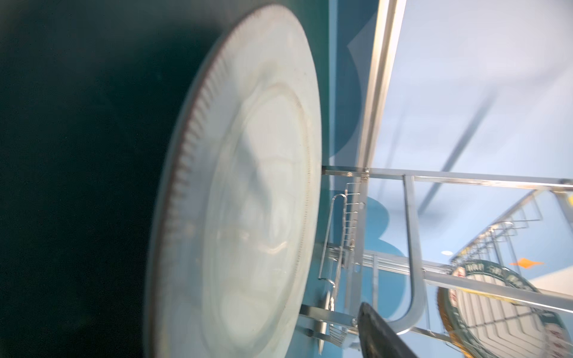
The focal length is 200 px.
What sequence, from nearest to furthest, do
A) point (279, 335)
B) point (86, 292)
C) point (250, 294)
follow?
point (86, 292) → point (250, 294) → point (279, 335)

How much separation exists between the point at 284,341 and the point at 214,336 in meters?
0.104

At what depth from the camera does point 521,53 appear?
27.1 centimetres

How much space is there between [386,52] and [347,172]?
16.8 centimetres

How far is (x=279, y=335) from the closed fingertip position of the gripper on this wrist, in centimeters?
8.6

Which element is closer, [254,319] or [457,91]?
[254,319]

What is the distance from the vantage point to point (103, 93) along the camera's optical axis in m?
0.050

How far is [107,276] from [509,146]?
0.566m

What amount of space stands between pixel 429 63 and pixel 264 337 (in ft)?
1.326

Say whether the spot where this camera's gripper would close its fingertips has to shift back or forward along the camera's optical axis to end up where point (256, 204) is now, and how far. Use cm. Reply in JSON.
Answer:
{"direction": "forward", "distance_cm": 2.1}

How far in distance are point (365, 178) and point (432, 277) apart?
167 mm

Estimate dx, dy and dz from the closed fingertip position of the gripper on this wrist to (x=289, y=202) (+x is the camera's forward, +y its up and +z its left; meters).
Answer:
(0.075, 0.049, -0.007)

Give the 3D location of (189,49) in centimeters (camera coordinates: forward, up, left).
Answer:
(7.1, 5.0, 3.3)

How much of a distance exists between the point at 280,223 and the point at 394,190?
1.568 feet

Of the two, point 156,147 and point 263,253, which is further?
point 263,253

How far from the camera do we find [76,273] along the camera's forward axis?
4.8 centimetres

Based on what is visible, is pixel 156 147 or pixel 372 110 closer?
pixel 156 147

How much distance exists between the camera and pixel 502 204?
1.523 ft

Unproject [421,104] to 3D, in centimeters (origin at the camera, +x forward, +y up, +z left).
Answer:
(35.1, 15.6, -24.5)

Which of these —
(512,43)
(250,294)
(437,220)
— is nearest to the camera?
(250,294)

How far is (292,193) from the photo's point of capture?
17.2 centimetres

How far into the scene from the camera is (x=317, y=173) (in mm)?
221

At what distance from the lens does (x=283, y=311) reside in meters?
0.175

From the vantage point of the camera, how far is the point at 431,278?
23.5cm

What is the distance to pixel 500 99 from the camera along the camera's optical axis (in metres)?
0.316

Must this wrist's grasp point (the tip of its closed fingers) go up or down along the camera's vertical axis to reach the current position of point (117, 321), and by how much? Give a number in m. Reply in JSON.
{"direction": "up", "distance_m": 0.018}

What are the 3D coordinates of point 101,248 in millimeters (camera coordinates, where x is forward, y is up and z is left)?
(53, -12, 48)
